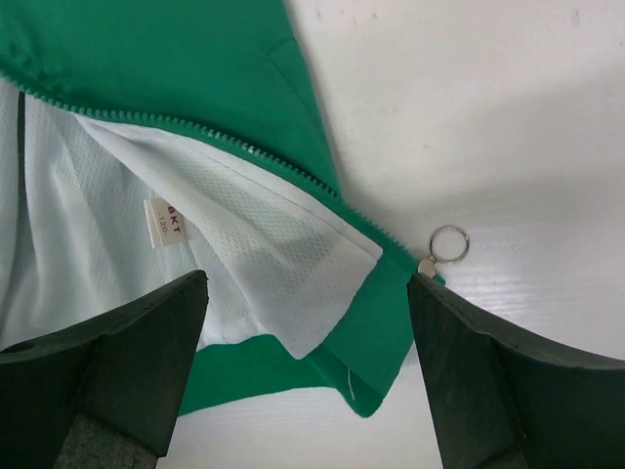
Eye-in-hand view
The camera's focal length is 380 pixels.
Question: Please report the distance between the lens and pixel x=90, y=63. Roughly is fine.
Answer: 0.19 m.

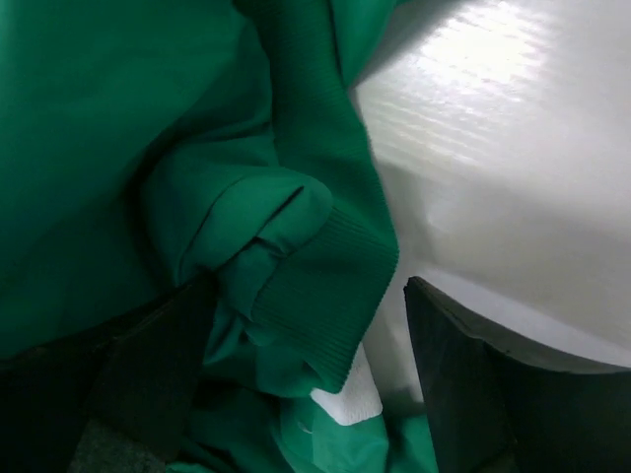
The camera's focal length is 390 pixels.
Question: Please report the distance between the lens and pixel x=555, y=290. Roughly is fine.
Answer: 0.14 m.

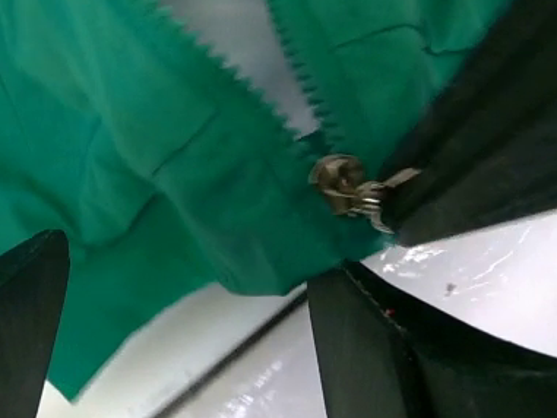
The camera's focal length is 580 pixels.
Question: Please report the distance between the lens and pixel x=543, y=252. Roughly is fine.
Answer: 0.34 m.

